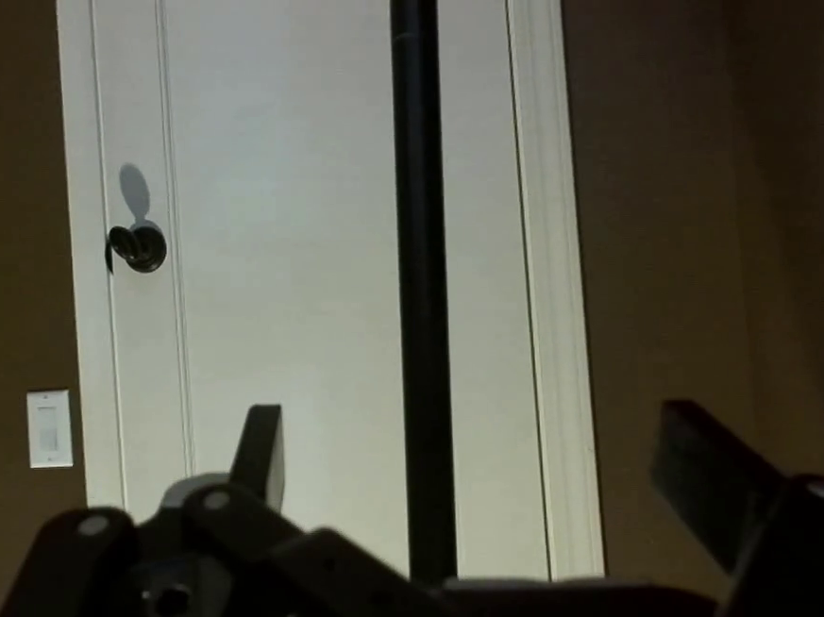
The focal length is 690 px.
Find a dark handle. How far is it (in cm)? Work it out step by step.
Position in the image: (136, 243)
Edges: (106, 248), (166, 248)
Span in the image = 166 - 106 = 60 px
Real span ≈ 8.4 cm
Distance = focal length · real span / span in the image = 690 · 8.4 / 60 = 96.6 cm
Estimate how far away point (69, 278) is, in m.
1.048
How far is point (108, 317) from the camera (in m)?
1.024
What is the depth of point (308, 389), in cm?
94.3
